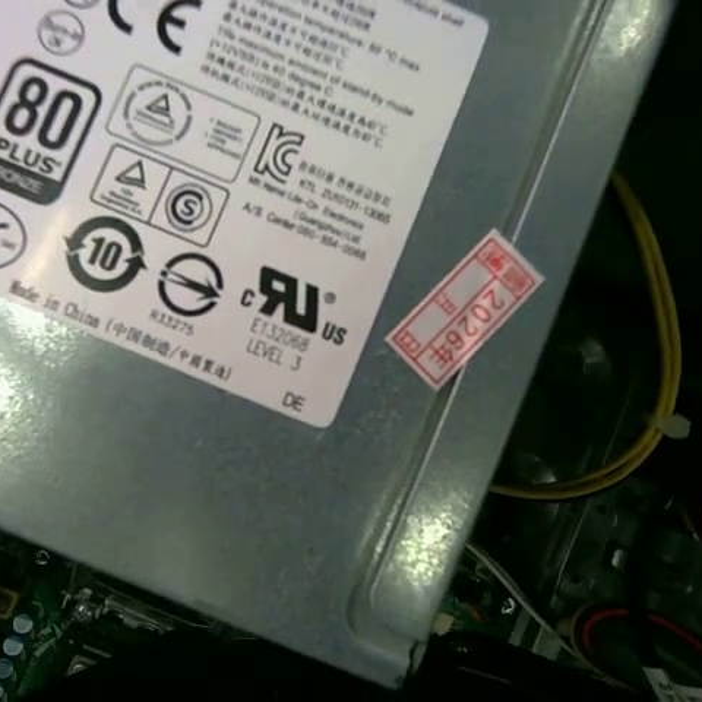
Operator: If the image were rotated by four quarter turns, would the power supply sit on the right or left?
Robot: Left
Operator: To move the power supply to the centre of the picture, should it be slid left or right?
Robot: Right
